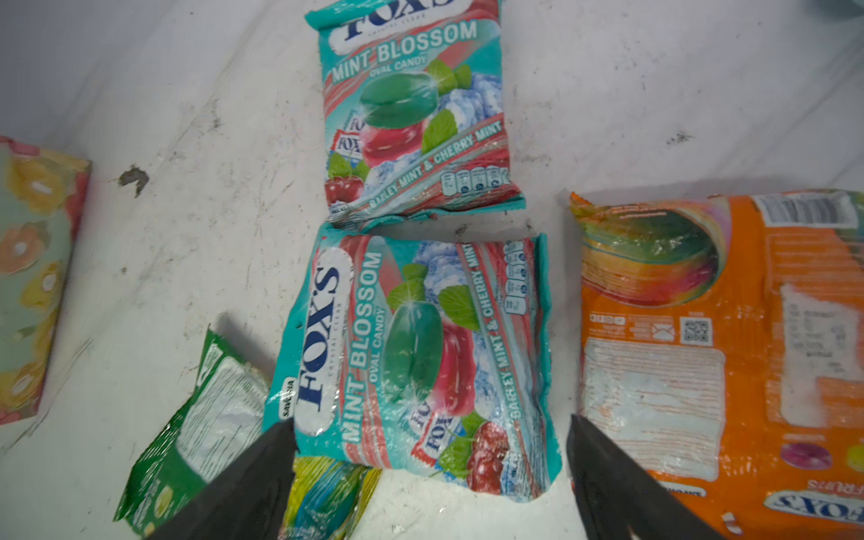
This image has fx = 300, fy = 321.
Prompt: Sweeping the orange packet near (725, 350) closer to the green packet near (200, 430): fingers go on which side of the orange packet near (725, 350), left or right, in the camera view?
A) right
B) left
Response: A) right

Prompt: If the camera were level and pointing due north, would the orange packet near (725, 350) be toward the east or west?
A) east
B) west
Response: A) east

